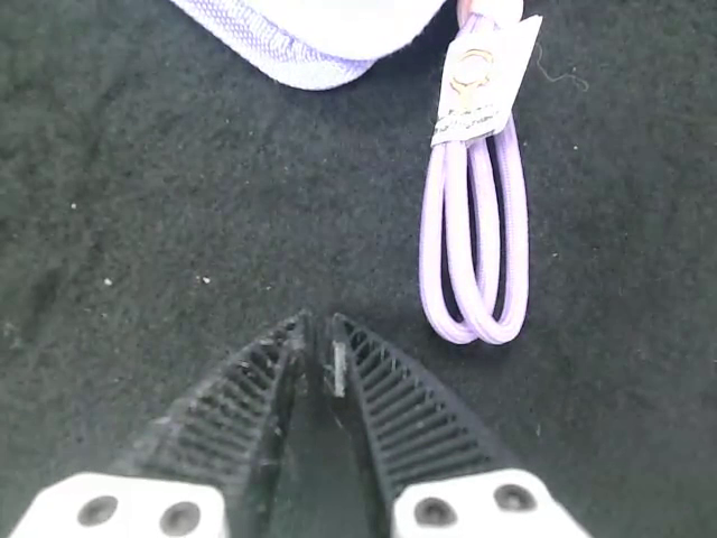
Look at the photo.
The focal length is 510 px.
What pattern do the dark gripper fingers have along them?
Rows of parallel ridges

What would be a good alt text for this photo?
A robot gripper points toward a bundled lavender cord on a dark, speckled surface.

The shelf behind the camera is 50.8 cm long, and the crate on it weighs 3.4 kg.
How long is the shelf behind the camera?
50.8 cm

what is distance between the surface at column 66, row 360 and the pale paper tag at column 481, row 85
~5.4 inches

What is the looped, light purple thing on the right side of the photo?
It is a thin cord folded into loops.

